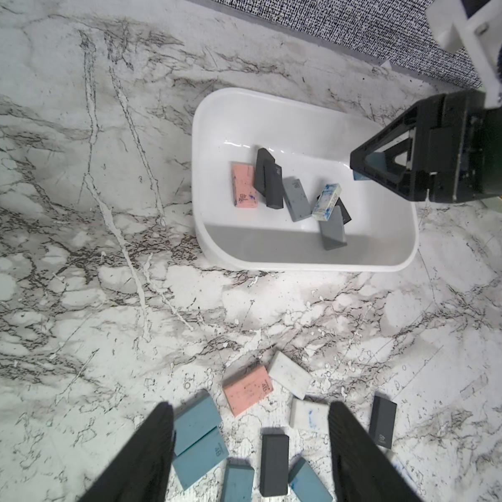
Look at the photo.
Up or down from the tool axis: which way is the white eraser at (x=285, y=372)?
down

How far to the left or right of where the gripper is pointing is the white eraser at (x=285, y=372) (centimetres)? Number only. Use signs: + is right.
3.9

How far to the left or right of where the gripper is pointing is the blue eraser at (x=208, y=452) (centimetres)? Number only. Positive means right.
-3.2

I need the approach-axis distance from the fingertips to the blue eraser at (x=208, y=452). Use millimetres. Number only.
79

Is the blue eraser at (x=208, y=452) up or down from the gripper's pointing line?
down

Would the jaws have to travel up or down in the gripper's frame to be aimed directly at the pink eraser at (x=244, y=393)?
down

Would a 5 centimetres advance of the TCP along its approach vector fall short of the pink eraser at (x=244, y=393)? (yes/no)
Yes

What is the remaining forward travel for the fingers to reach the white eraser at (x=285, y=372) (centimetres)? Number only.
13.3

